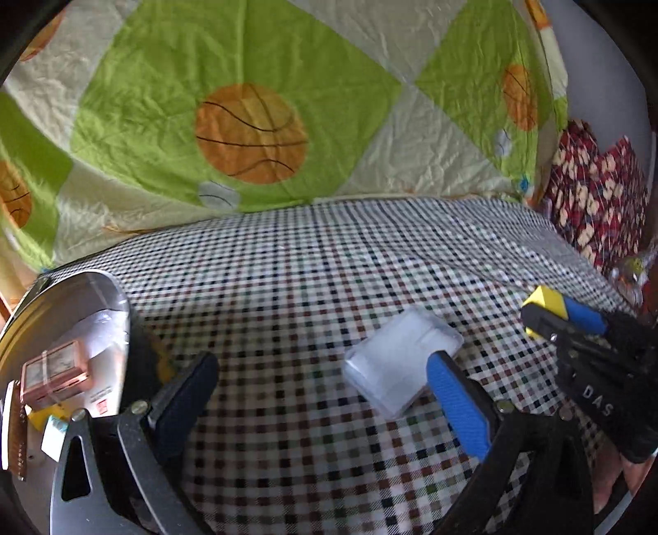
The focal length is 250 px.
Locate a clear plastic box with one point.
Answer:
[397, 362]

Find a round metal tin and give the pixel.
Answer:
(62, 329)

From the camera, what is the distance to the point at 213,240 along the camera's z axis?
0.326 m

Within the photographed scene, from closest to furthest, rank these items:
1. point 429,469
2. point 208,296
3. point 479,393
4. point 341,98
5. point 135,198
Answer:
point 479,393 → point 429,469 → point 208,296 → point 341,98 → point 135,198

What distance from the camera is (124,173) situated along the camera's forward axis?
0.269m

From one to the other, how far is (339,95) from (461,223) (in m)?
0.267

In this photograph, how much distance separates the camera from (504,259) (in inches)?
10.98

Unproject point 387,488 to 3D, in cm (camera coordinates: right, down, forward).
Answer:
(3.8, 11.8, 10.3)

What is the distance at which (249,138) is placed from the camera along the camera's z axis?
294 millimetres

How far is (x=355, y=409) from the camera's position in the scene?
0.148 meters

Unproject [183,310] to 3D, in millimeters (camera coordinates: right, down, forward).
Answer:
(-137, 29, 221)

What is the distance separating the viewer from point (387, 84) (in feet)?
0.914

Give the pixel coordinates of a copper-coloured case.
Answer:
(54, 381)

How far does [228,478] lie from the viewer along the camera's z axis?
0.108 meters

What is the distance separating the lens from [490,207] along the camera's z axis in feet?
1.297

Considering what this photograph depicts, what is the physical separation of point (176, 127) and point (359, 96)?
259 millimetres

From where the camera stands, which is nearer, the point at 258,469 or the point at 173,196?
the point at 258,469

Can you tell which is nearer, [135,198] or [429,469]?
[429,469]

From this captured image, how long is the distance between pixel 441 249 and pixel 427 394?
20.5 centimetres

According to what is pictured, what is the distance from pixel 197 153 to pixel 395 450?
15.39 inches
